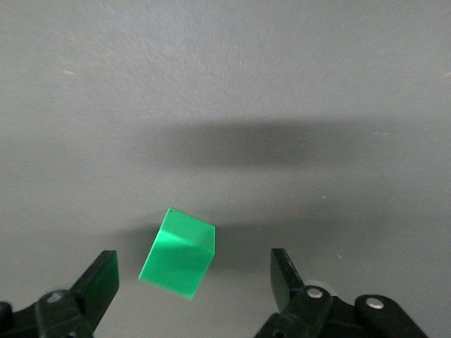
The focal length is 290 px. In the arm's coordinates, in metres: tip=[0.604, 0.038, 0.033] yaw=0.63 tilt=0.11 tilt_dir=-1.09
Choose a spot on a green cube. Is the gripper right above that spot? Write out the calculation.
Green cube: at (177, 253)
Where the gripper would land: (195, 267)
Offset right in the image ≈ -0.011 m
Offset up in the image ≈ 0.008 m
Image right, in the arm's axes = (cos(yaw), sin(yaw)) = (cos(0.63), sin(0.63)) = (0.808, 0.589)
Image up, in the arm's axes = (-sin(yaw), cos(yaw)) = (-0.589, 0.808)
Move = offset right * image right + offset up * image up = -0.011 * (0.808, 0.589) + 0.008 * (-0.589, 0.808) = (-0.014, 0.000) m
New position = tip + move = (0.604, 0.038) + (-0.014, 0.000) = (0.590, 0.038) m
Distance to move = sqrt((-0.014)^2 + 0.000^2) = 0.014 m
Lined up (within 0.02 m)? 0.014 < 0.02, so yes
